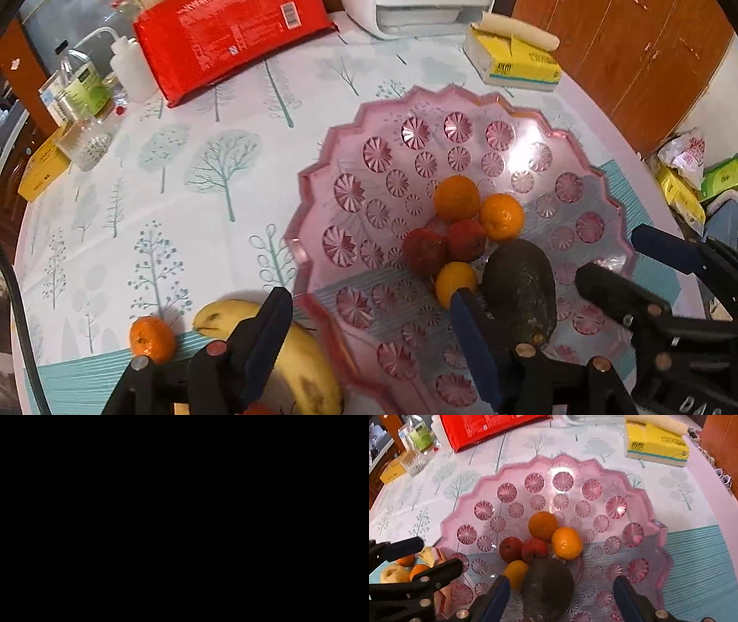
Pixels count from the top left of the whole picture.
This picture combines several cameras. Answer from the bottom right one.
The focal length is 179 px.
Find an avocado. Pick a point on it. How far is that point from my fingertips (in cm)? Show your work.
Where the fingertips would meet: pixel (562, 579), depth: about 12.9 cm
Avocado: pixel (547, 592), depth: about 16.3 cm
Ahead = object depth - fingertip depth = 16.3 - 12.9 = 3.4 cm
Right of the fingertips: about -1.4 cm
Down from the fingertips: about 2.3 cm
Straight-line distance = sqrt(ahead^2 + right^2 + down^2) = sqrt(3.4^2 + (-1.4)^2 + 2.3^2) = 4.3 cm
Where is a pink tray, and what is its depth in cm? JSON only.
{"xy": [648, 533], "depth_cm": 18.0}
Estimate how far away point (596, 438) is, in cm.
36.9
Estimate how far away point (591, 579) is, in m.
0.21
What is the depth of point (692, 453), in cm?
32.6
